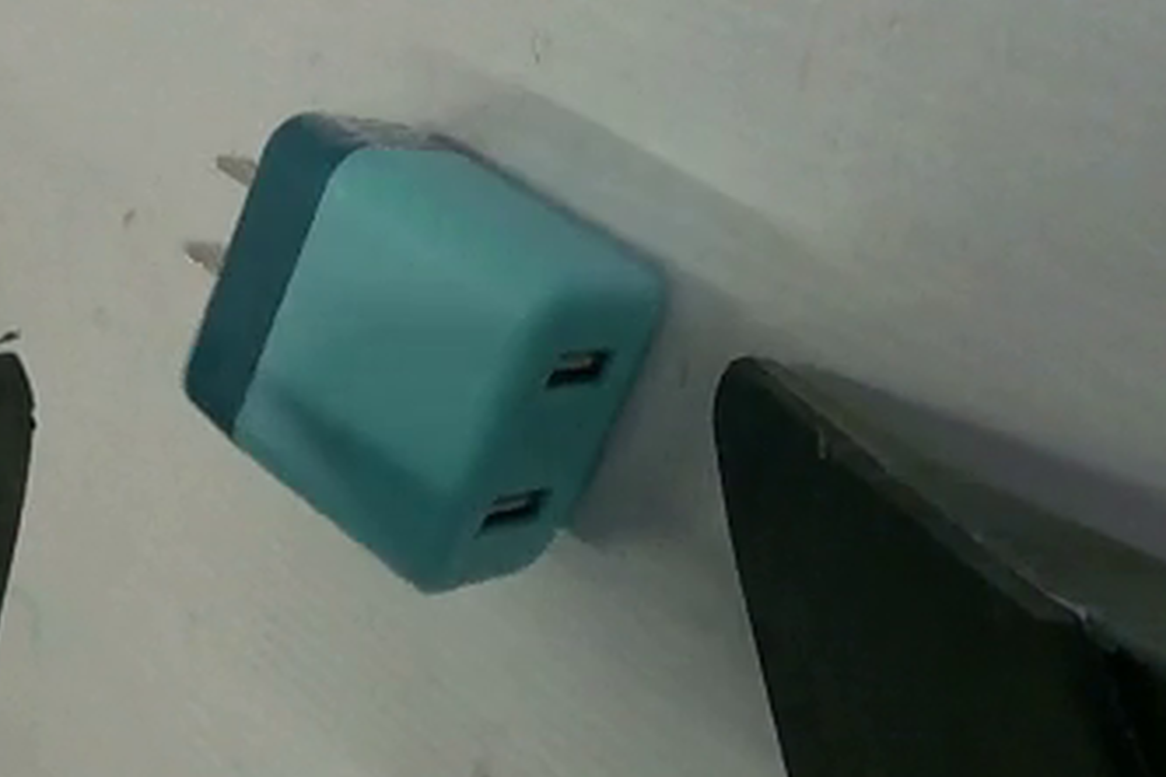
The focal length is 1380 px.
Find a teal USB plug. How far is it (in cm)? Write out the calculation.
Location: (421, 344)
Endpoints: (228, 243), (596, 459)
Size in the image = sqrt((596 - 228)^2 + (459 - 243)^2) = 427 px
Real size ≈ 5.0 cm
Distance = focal length * real size / size in the image = 1380 * 5.0 / 427 = 16.2 cm
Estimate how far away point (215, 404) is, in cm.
17.0
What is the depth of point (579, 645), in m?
0.169
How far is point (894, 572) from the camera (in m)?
0.099
